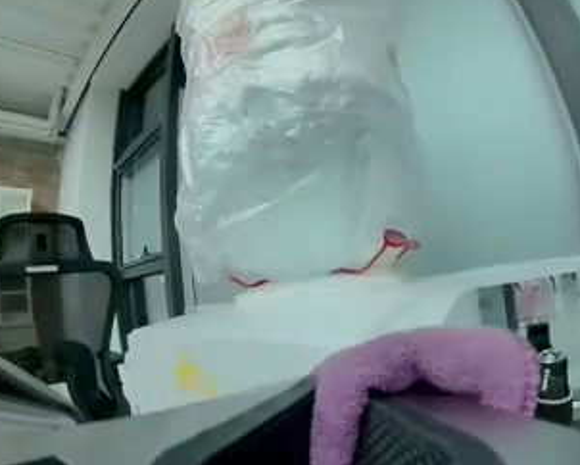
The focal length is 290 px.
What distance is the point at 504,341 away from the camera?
0.228ft

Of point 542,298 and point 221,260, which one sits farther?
point 542,298

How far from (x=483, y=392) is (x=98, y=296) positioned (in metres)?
1.104

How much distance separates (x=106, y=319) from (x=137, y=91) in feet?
6.658

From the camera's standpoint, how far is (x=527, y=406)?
0.060m

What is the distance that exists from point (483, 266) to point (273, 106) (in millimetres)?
661

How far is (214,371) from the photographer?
0.560 feet

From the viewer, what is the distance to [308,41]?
0.696 feet

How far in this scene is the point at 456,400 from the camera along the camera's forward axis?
0.237 feet

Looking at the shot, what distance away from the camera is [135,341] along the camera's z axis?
0.835 ft

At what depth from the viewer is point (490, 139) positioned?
1.991ft

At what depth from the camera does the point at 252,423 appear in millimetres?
73

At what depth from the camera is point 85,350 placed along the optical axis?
0.867m

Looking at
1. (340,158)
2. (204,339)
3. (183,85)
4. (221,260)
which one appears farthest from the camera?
(183,85)

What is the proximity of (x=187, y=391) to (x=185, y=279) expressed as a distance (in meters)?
1.336

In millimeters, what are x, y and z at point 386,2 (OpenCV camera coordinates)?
(91, -238, 242)

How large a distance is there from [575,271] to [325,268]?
648mm

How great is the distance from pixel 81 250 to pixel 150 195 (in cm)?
96.9

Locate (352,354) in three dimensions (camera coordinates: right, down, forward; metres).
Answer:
(0.020, 0.041, 0.092)

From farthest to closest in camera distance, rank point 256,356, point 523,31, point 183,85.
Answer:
point 183,85 > point 523,31 > point 256,356

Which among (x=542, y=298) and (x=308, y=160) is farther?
(x=542, y=298)

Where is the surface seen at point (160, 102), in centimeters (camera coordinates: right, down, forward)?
(-95.0, -91.6, 196.0)
